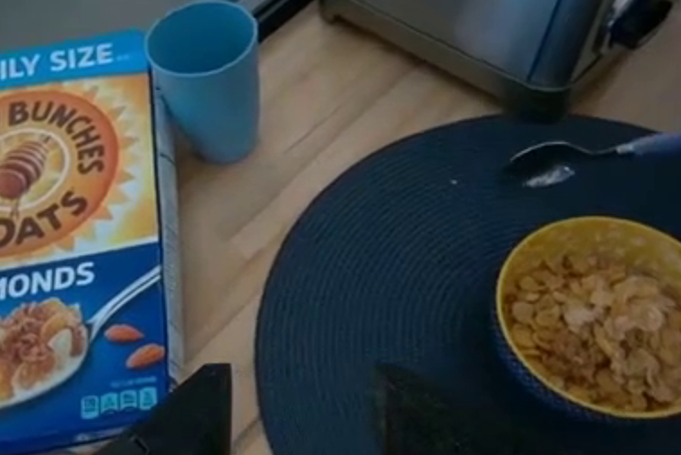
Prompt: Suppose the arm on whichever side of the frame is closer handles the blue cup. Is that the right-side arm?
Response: no

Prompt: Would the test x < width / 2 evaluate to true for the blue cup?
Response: yes

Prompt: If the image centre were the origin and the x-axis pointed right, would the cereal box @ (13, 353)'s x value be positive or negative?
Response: negative

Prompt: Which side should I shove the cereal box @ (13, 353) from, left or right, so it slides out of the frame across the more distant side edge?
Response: left

